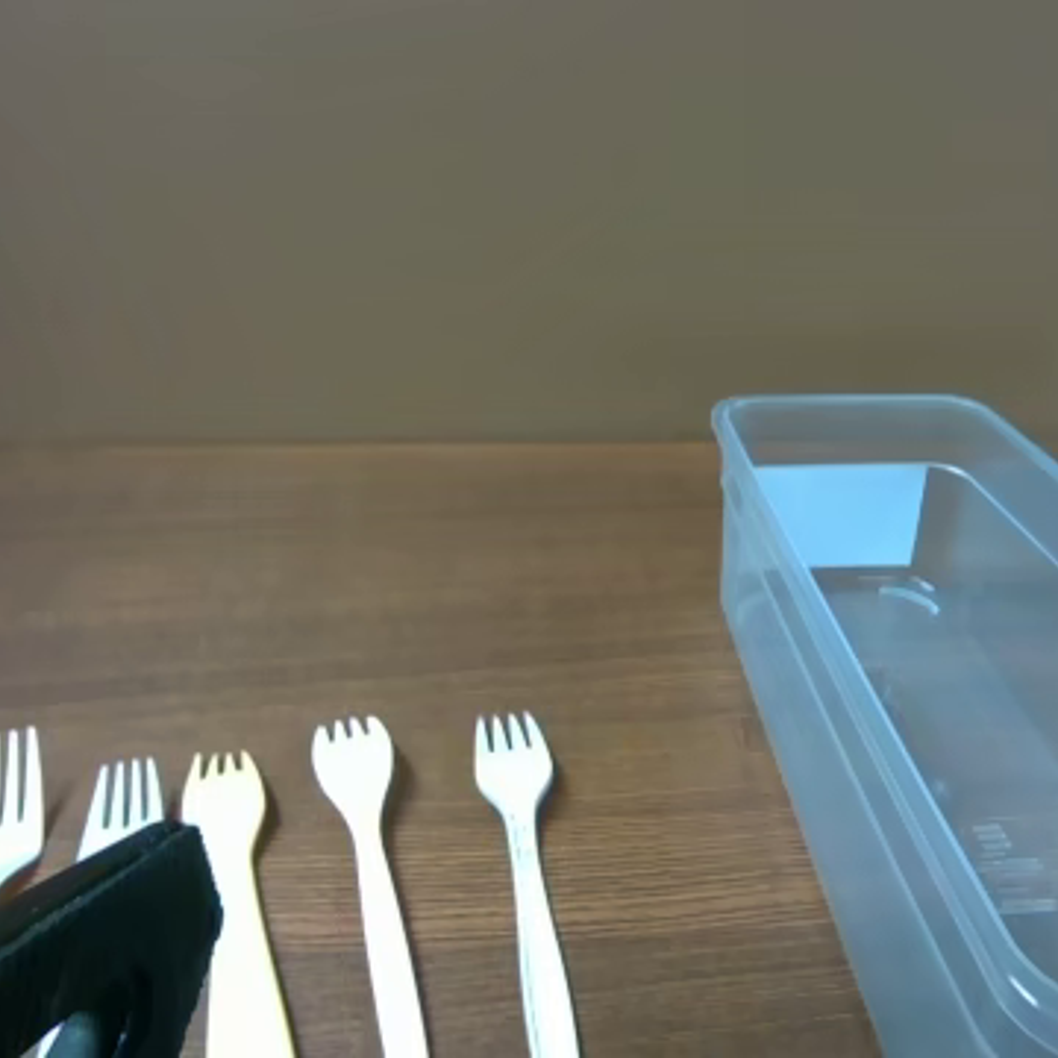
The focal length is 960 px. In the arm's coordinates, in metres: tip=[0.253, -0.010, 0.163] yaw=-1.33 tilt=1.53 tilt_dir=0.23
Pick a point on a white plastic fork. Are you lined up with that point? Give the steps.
White plastic fork: at (1, 821)
Spot straight below the gripper: below the image
Offset right in the image ≈ -0.222 m
Offset up in the image ≈ 0.172 m
Image right, in the arm's axes = (cos(yaw), sin(yaw)) = (cos(-1.33), sin(-1.33)) = (0.238, -0.971)
Image up, in the arm's axes = (-sin(yaw), cos(yaw)) = (0.971, 0.238)
Move = offset right · image right + offset up · image up = -0.222 · (0.238, -0.971) + 0.172 · (0.971, 0.238) = (0.114, 0.256) m
New position = tip + move = (0.253, -0.010) + (0.114, 0.256) = (0.367, 0.246) m
Distance to move = √(0.114² + 0.256²) = 0.280 m
Lined up (within 0.02 m)? 0.280 ≥ 0.02, so no
